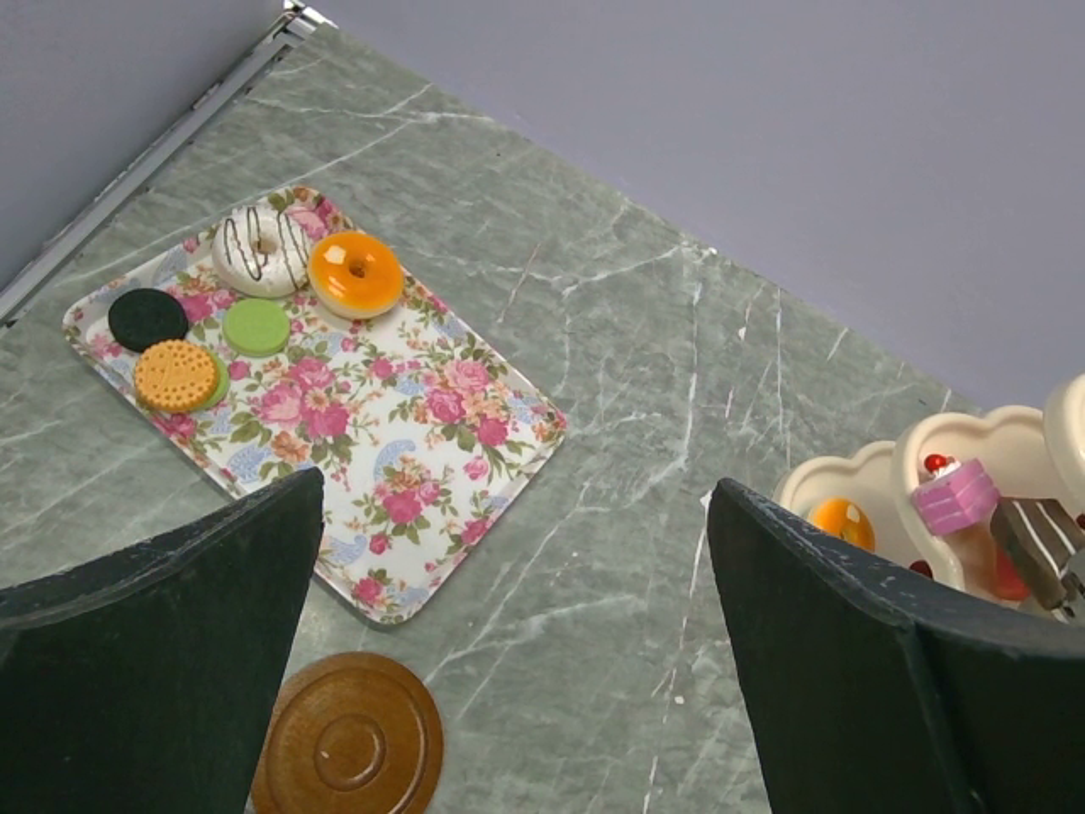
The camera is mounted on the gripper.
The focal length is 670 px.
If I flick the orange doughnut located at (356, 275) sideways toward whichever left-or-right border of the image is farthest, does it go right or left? right
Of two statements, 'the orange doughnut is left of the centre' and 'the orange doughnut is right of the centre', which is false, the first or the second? the second
